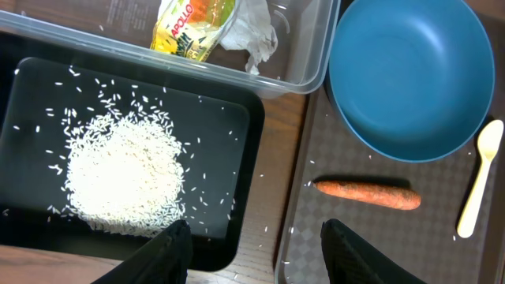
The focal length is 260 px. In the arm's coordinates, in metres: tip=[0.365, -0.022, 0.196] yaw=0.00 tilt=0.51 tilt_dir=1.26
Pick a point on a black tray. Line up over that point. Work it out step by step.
Black tray: pixel (195, 99)
Spot straight below the gripper: (223, 176)
Offset right in the image ≈ -0.033 m
Offset up in the image ≈ 0.088 m
Image right, in the arm's axes = (cos(yaw), sin(yaw)) = (cos(0.00), sin(0.00)) = (1.000, 0.000)
Image up, in the arm's axes = (-sin(yaw), cos(yaw)) = (0.000, 1.000)
Move = offset right × image right + offset up × image up = -0.033 × (1.000, 0.000) + 0.088 × (0.000, 1.000) = (-0.033, 0.088) m
New position = tip + move = (0.365, -0.022) + (-0.033, 0.088) = (0.332, 0.066) m
Length of the move = √((-0.033)² + 0.088²) = 0.094 m
Lined up before moving (within 0.02 m)? 0.094 ≥ 0.02, so no
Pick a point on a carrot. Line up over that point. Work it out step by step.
Carrot: pixel (395, 197)
Spot straight below the gripper: (223, 176)
Offset right in the image ≈ 0.197 m
Offset up in the image ≈ -0.023 m
Image right, in the arm's axes = (cos(yaw), sin(yaw)) = (cos(0.00), sin(0.00)) = (1.000, 0.000)
Image up, in the arm's axes = (-sin(yaw), cos(yaw)) = (0.000, 1.000)
Move = offset right × image right + offset up × image up = 0.197 × (1.000, 0.000) + (-0.023) × (0.000, 1.000) = (0.197, -0.023) m
New position = tip + move = (0.365, -0.022) + (0.197, -0.023) = (0.562, -0.045) m
Length of the move = √(0.197² + (-0.023)²) = 0.198 m
Lined up before moving (within 0.02 m)? 0.198 ≥ 0.02, so no
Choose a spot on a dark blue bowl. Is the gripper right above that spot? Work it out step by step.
Dark blue bowl: pixel (411, 71)
Spot straight below the gripper: (223, 176)
Offset right in the image ≈ 0.238 m
Offset up in the image ≈ 0.134 m
Image right, in the arm's axes = (cos(yaw), sin(yaw)) = (cos(0.00), sin(0.00)) = (1.000, 0.000)
Image up, in the arm's axes = (-sin(yaw), cos(yaw)) = (0.000, 1.000)
Move = offset right × image right + offset up × image up = 0.238 × (1.000, 0.000) + 0.134 × (0.000, 1.000) = (0.238, 0.134) m
New position = tip + move = (0.365, -0.022) + (0.238, 0.134) = (0.603, 0.112) m
Length of the move = √(0.238² + 0.134²) = 0.273 m
Lined up (within 0.02 m)? 0.273 ≥ 0.02, so no
